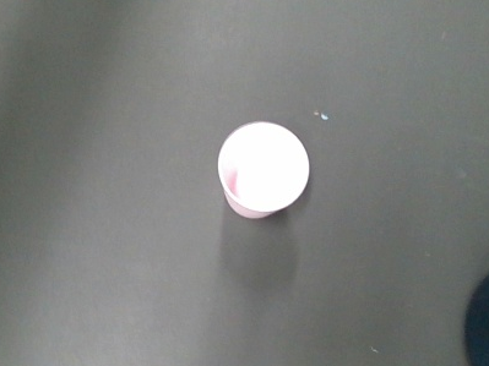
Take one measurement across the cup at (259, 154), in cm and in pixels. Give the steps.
Actual span ≈ 7.7 cm
Edges: (249, 124), (278, 210)
Span in pixels = √((278 − 249)² + (210 − 124)²) = 91 px
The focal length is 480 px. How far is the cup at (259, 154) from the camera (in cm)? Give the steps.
Depth = focal length × actual span ÷ span in pixels = 480 × 7.7 ÷ 91 = 40.6 cm
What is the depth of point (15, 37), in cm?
49.3
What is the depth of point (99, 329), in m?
0.452
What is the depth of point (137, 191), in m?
0.472
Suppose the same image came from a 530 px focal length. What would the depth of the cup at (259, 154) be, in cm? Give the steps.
Depth = focal length × actual span ÷ span in pixels = 530 × 7.7 ÷ 91 = 44.8 cm
